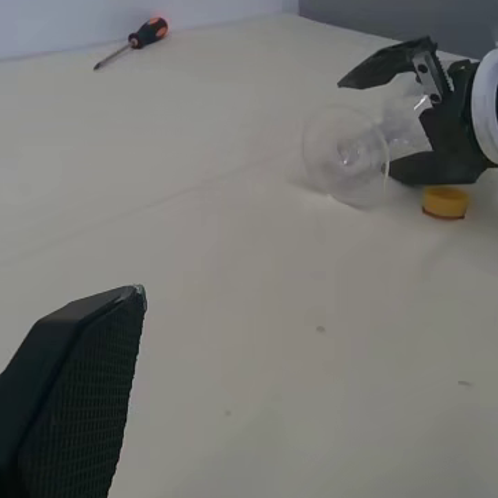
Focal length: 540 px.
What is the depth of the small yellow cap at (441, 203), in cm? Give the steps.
Actual size ≈ 3.0 cm
Edge pixels: (421, 203), (468, 203)
Apparent size = 468 - 421 = 47 px
Depth = focal length × actual size / apparent size = 540 × 3.0 / 47 = 34.5 cm
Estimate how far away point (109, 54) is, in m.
0.652
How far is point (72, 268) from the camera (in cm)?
30.4
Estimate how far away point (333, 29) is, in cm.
84.7
